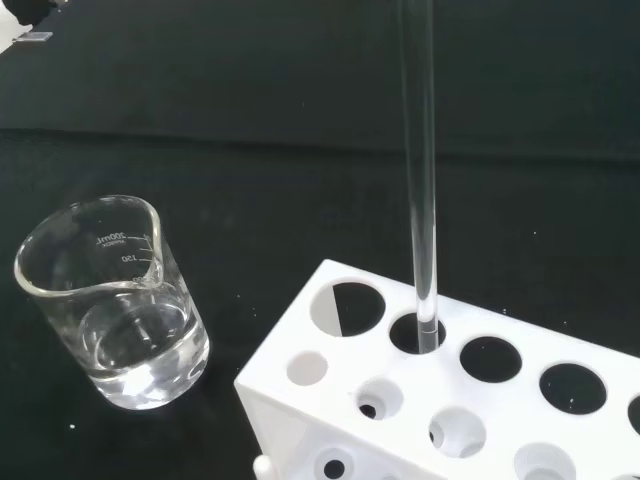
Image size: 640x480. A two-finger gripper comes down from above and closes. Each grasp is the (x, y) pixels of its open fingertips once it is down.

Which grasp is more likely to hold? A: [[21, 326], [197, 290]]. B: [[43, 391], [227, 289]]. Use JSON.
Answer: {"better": "A", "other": "slips"}

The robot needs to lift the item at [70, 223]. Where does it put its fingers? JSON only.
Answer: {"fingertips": [[20, 328], [192, 241]]}

